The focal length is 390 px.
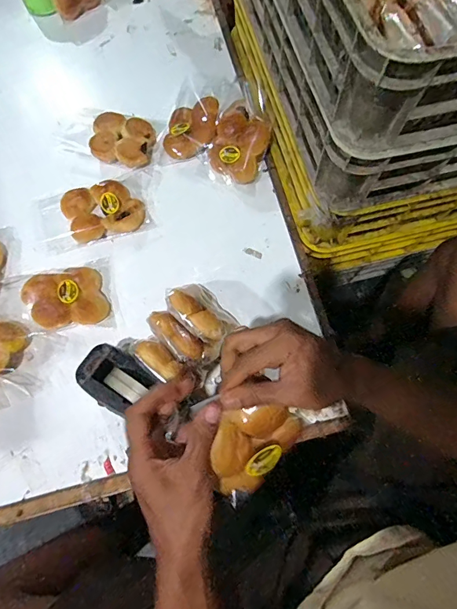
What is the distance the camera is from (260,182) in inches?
29.54

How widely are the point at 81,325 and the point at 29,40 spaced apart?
0.706m

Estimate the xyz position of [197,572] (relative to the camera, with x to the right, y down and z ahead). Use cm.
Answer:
(-2.6, 22.3, 34.0)

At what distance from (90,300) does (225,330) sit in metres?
0.240

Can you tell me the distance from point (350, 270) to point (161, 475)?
26.03 inches

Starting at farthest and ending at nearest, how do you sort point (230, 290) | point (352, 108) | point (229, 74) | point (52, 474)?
1. point (229, 74)
2. point (230, 290)
3. point (52, 474)
4. point (352, 108)

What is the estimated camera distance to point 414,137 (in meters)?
0.455

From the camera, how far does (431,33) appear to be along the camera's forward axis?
0.384 metres

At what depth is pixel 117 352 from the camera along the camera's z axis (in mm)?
560

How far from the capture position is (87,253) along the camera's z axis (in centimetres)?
70.2

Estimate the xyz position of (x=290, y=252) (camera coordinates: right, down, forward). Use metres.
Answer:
(0.114, -0.097, 0.710)

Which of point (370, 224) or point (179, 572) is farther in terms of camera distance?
point (370, 224)

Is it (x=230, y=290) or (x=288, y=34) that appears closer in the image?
(x=288, y=34)

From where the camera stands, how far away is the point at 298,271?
0.698 metres

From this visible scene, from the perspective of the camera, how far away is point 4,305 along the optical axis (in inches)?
26.41

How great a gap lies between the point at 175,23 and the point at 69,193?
1.695 feet

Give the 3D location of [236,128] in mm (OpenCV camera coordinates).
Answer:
(16, -332, 715)

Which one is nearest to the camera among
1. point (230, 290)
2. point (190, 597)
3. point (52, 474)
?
point (190, 597)

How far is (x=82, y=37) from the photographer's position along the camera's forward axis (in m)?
0.868

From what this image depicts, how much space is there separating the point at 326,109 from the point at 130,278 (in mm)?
416

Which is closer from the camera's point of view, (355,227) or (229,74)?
(355,227)

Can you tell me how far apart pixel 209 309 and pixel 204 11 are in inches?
30.01

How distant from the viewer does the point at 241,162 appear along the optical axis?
71.8 centimetres
